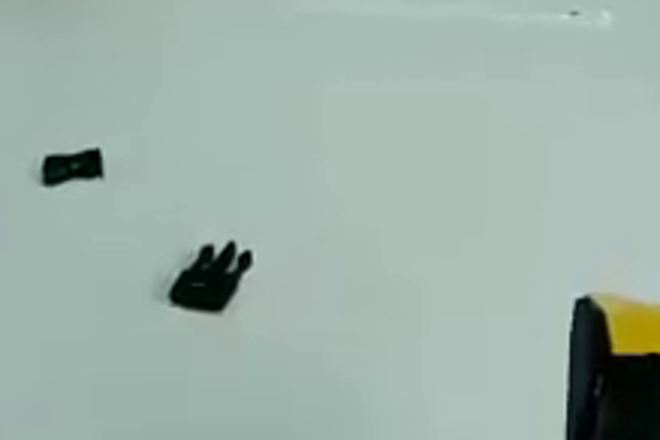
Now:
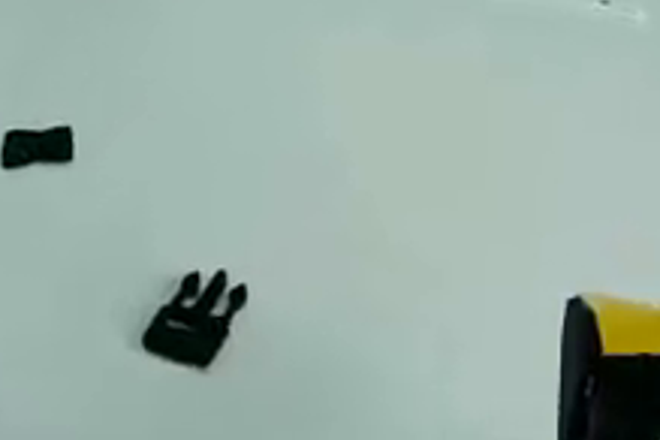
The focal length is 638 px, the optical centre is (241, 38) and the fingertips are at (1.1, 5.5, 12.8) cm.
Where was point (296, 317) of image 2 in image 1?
[306, 328]
